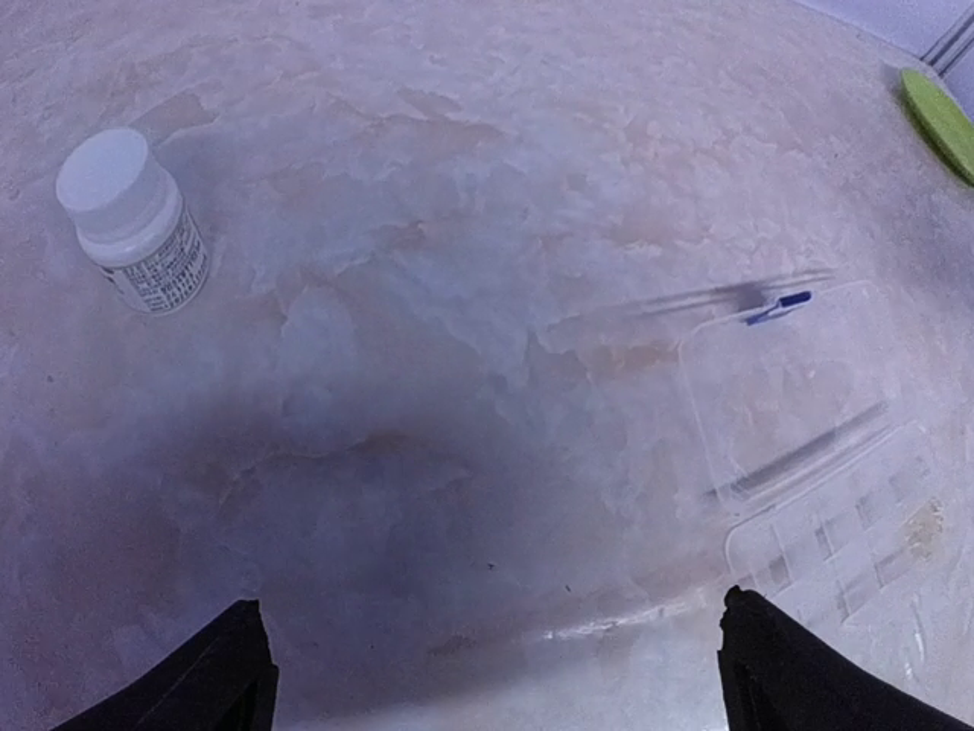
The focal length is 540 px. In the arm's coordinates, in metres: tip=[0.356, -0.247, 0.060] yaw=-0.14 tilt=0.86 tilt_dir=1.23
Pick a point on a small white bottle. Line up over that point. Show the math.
Small white bottle: pixel (124, 201)
Going straight down, the gripper lands at: (453, 613)
Gap right in the image ≈ -0.093 m
Gap up in the image ≈ 0.093 m
Image right, in the arm's axes = (cos(yaw), sin(yaw)) = (cos(-0.14), sin(-0.14)) = (0.990, -0.140)
Image up, in the arm's axes = (-sin(yaw), cos(yaw)) = (0.140, 0.990)
Move = gap right · image right + gap up · image up = -0.093 · (0.990, -0.140) + 0.093 · (0.140, 0.990) = (-0.079, 0.105) m
New position = tip + move = (0.356, -0.247) + (-0.079, 0.105) = (0.277, -0.142) m
Length of the move = √((-0.079)² + 0.105²) = 0.131 m
Already lined up (within 0.02 m)? 0.131 ≥ 0.02, so no
